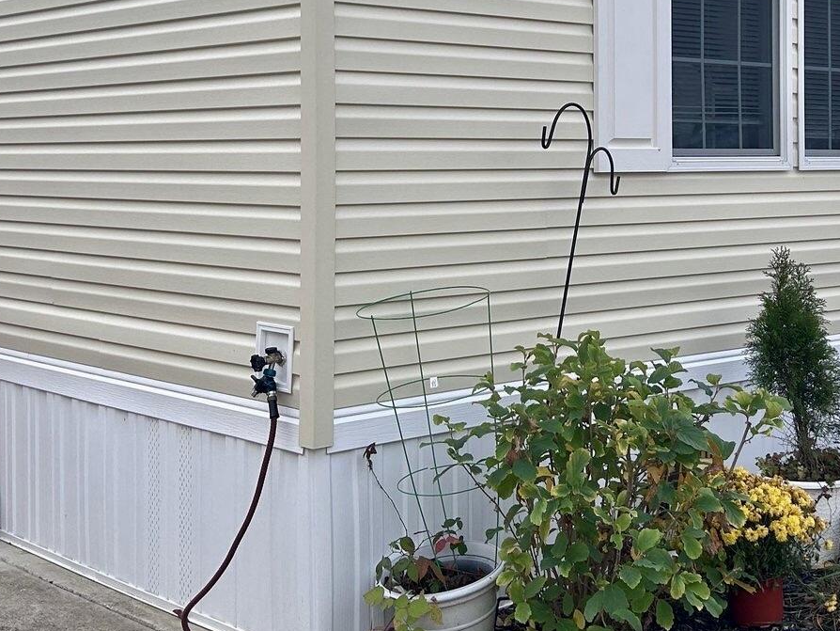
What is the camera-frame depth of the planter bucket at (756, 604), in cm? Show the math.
Edges: (728, 604), (784, 604)
Real span parallel to the image plane ≈ 17.4 cm
Apparent span = 784 − 728 = 56 px
Focal length ≈ 1410 px
Distance = focal length × real span ÷ apparent span = 1410 × 17.4 ÷ 56 = 438.1 cm
